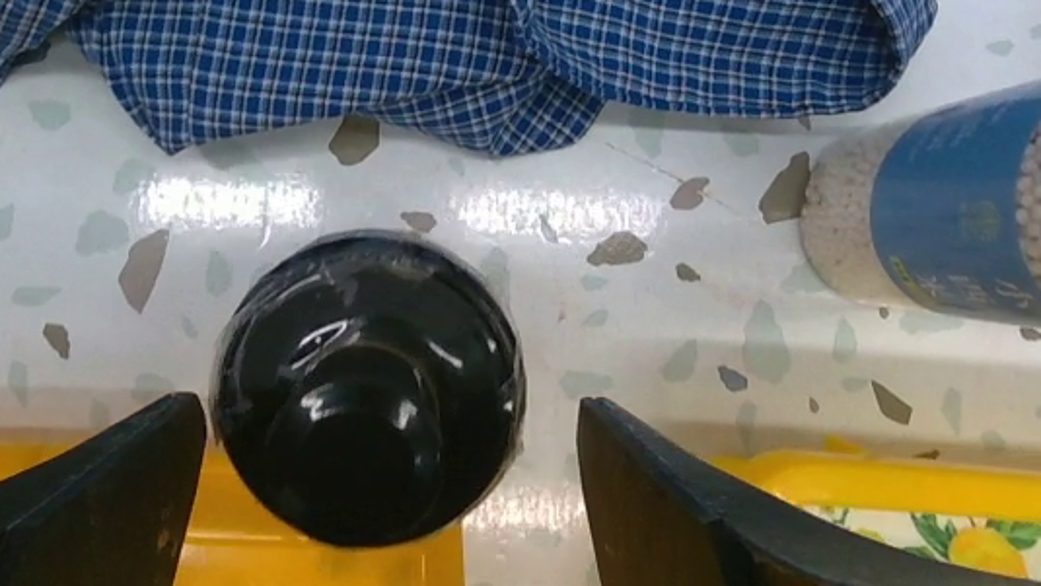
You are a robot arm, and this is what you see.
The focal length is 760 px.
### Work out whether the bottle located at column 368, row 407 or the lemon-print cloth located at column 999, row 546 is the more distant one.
The lemon-print cloth

